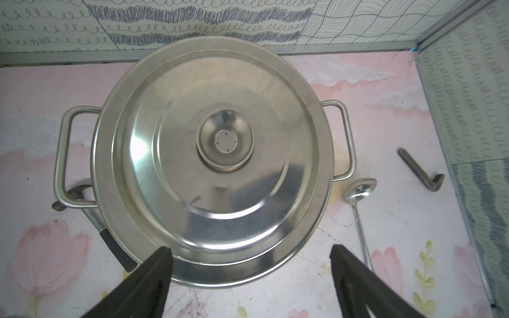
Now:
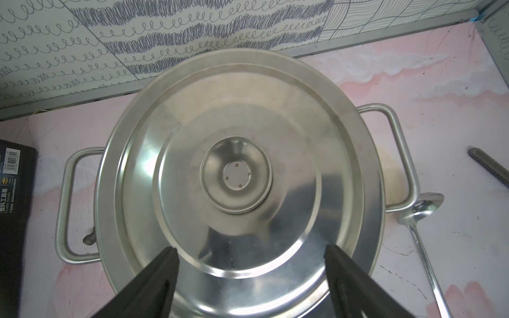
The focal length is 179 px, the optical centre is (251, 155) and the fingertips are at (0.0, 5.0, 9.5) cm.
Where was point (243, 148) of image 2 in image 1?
[234, 119]
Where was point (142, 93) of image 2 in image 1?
[140, 62]
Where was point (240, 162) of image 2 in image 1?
[229, 131]
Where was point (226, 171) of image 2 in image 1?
[217, 137]
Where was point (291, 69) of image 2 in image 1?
[274, 63]
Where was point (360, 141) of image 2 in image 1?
[320, 127]
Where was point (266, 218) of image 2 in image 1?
[244, 178]
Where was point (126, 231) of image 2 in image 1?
[125, 181]
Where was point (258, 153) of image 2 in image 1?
[245, 124]
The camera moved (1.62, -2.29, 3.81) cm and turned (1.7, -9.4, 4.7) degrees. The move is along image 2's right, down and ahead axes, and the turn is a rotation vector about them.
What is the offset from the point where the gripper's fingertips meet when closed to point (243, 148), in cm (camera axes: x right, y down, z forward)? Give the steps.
Same point in image 1: (234, 119)
Lens distortion: small, but non-square pixels can throw off triangulation
Depth ≈ 15.7 cm
Right of the camera = (x - centre x) · depth / focal length = (243 - 251) · 15.7 / 179 = -0.7 cm
Down from the camera = (y - centre y) · depth / focal length = (148 - 155) · 15.7 / 179 = -0.6 cm
From the fingertips = (right, down, depth) - fingertips = (-0.7, -0.6, 15.7) - (0.0, 5.0, 9.5) = (-0.7, -5.6, 6.2) cm
Between the fingers? no
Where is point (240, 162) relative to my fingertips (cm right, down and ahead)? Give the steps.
Same point in image 1: (229, 131)
Lens distortion: small, but non-square pixels can throw off triangulation
Depth ≈ 15.5 cm
Right of the camera = (x - centre x) · depth / focal length = (240 - 251) · 15.5 / 179 = -1.0 cm
Down from the camera = (y - centre y) · depth / focal length = (162 - 155) · 15.5 / 179 = 0.6 cm
From the fingertips = (right, down, depth) - fingertips = (-1.0, 0.6, 15.5) - (0.0, 5.0, 9.5) = (-1.0, -4.4, 6.0) cm
Between the fingers? no
